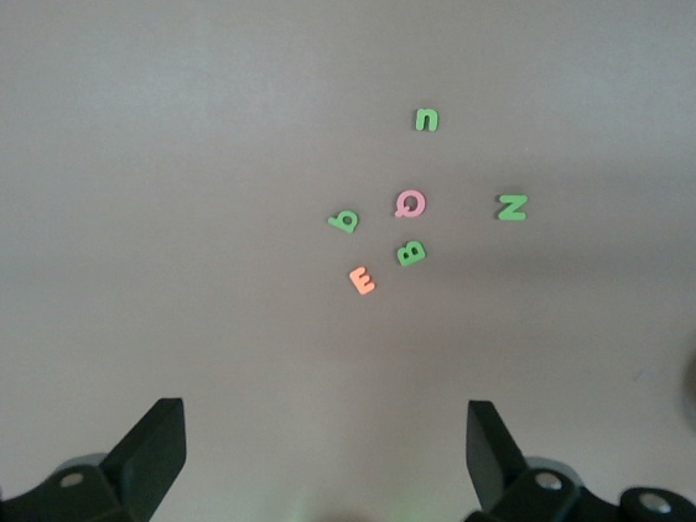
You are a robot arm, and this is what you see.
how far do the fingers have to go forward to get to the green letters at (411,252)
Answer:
16.7 in
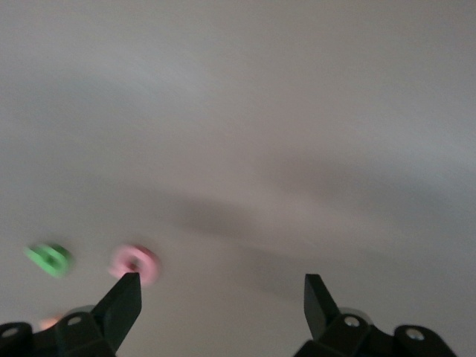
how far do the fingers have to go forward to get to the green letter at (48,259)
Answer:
3.6 in
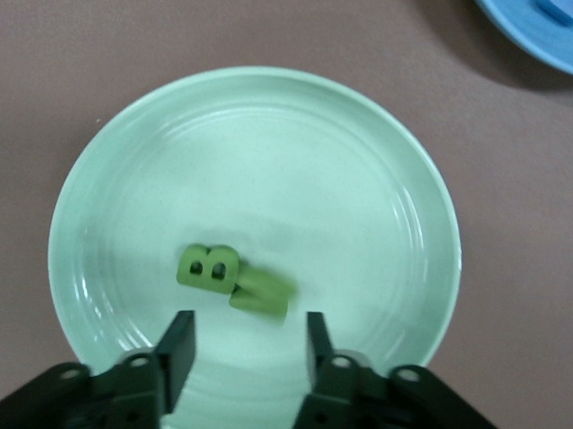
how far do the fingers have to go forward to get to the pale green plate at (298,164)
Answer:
1.1 in
